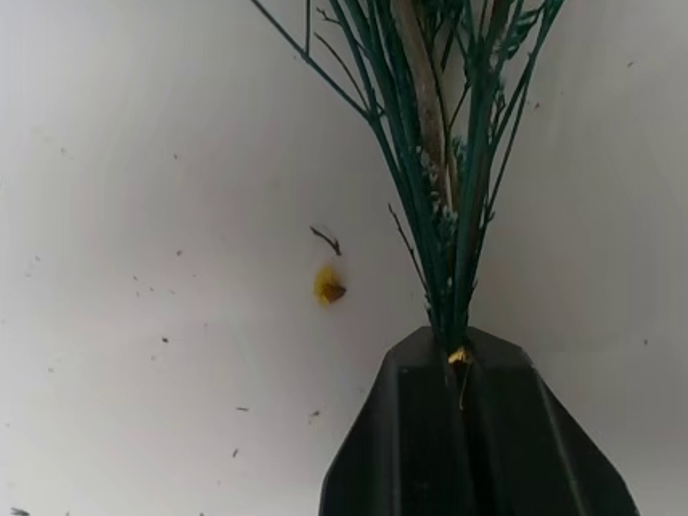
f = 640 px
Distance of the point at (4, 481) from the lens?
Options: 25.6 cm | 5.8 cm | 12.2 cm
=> 12.2 cm
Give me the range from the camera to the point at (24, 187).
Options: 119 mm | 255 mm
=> 119 mm
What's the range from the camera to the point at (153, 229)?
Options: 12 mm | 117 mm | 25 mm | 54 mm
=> 117 mm
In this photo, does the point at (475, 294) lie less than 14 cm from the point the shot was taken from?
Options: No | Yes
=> Yes
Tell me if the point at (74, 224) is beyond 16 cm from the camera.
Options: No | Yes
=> No
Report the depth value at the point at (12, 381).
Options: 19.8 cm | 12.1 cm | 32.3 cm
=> 12.1 cm
